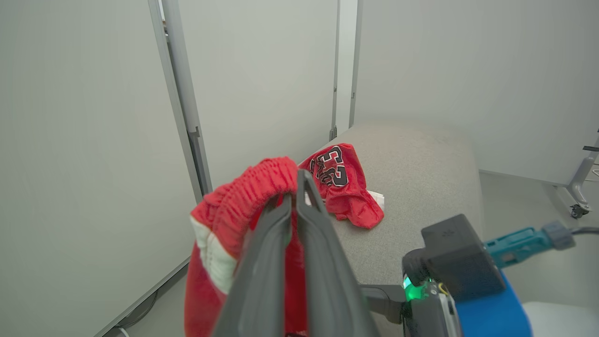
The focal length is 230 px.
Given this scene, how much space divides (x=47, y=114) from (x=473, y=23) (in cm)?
156.7

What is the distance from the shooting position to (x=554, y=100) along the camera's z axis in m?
1.04

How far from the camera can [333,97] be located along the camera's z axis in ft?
5.10

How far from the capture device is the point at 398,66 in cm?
128.6

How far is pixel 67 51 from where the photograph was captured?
0.41m

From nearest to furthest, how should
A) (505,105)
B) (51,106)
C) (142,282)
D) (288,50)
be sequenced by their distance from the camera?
(51,106) < (142,282) < (288,50) < (505,105)

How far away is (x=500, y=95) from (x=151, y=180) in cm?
155.2

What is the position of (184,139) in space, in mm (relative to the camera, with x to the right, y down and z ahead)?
(-344, -66, 677)

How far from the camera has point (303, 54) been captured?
1.13 m

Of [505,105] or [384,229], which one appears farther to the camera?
[505,105]

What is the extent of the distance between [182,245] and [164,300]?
18.3 centimetres

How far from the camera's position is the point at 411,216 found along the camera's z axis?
0.50 metres

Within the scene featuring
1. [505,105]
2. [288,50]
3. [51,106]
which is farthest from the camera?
[505,105]

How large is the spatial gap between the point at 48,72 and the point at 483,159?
1.77 m

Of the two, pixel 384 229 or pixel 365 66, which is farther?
pixel 365 66

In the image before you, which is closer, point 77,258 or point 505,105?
point 77,258

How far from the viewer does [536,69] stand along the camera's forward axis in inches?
40.05

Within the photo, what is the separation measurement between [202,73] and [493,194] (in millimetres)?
1454

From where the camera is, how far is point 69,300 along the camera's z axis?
486mm

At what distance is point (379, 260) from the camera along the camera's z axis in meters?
0.41

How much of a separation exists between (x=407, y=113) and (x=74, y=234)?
152.4 cm

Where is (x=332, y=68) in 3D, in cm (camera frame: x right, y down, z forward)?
(20.3, -58.7, 144.1)

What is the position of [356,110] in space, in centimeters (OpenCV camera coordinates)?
(38.1, -34.3, 153.0)
